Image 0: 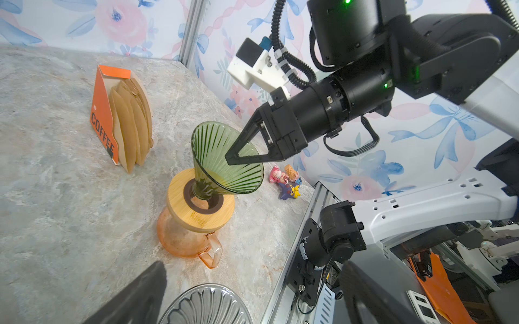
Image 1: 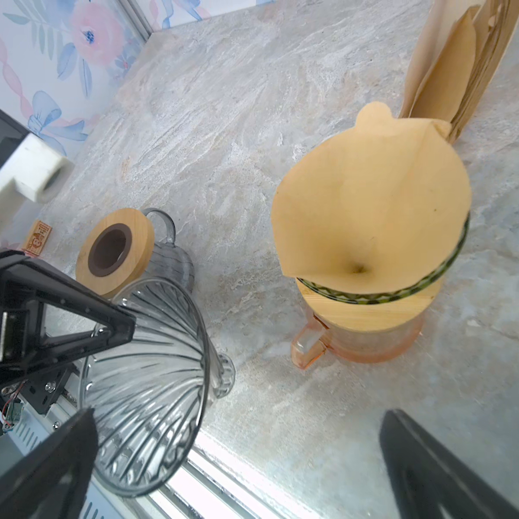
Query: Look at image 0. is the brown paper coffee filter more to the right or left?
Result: Left
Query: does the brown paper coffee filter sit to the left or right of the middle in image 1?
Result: Right
